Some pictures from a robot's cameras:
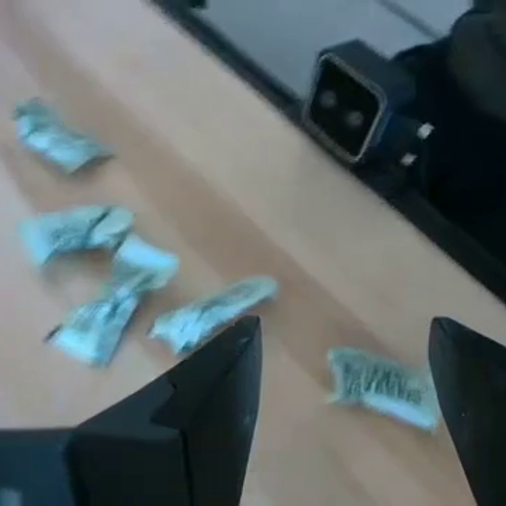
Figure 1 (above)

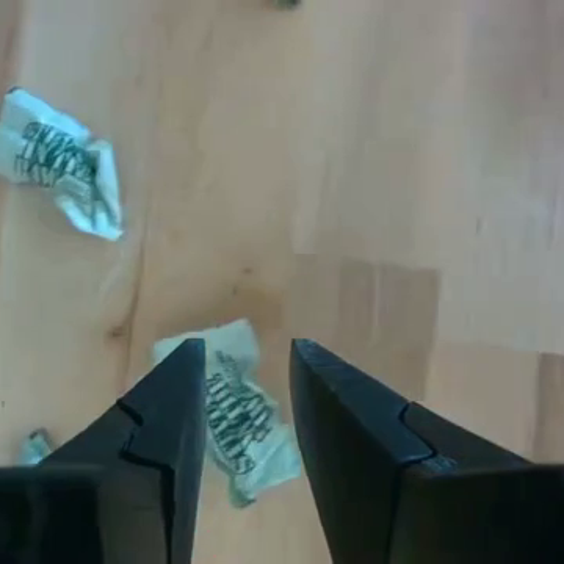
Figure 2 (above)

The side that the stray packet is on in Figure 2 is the left.
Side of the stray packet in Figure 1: right.
